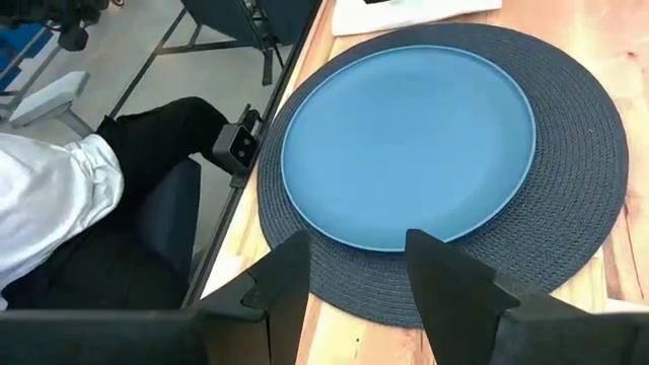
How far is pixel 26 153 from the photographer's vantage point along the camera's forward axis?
1.824 feet

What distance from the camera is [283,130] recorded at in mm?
443

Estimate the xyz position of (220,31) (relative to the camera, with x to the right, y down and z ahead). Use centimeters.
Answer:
(-72.5, -105.0, 224.5)

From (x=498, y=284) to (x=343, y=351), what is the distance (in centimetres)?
25.5

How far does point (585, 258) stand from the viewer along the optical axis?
260mm

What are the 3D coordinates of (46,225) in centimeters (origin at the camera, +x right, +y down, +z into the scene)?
(-48.8, 7.1, 56.7)

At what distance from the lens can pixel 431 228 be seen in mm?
306

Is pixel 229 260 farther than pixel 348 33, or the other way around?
pixel 348 33

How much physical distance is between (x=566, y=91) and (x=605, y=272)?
0.608ft

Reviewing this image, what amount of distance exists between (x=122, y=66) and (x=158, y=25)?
47.1cm

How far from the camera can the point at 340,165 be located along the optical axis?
37.9 cm

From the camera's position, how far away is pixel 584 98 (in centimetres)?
32.5

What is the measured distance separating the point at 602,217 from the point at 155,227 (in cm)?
67.3

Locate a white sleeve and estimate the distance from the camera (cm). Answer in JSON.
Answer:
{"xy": [51, 203], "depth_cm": 56.7}

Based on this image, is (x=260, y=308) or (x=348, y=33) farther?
(x=348, y=33)

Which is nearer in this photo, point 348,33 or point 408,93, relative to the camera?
point 408,93

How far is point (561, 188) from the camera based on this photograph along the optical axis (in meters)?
0.292

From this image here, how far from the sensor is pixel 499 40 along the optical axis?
39.5cm
